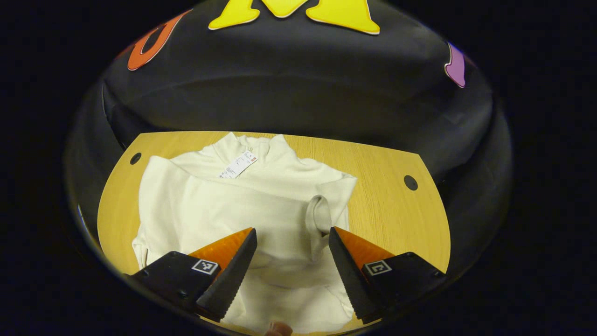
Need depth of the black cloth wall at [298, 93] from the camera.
9.4 inches
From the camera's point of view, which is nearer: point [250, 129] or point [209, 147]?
point [209, 147]
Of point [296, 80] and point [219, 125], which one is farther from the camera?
point [219, 125]
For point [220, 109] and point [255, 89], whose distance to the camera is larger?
point [220, 109]
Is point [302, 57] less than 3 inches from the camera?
no
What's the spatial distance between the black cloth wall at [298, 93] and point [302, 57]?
3.1 inches
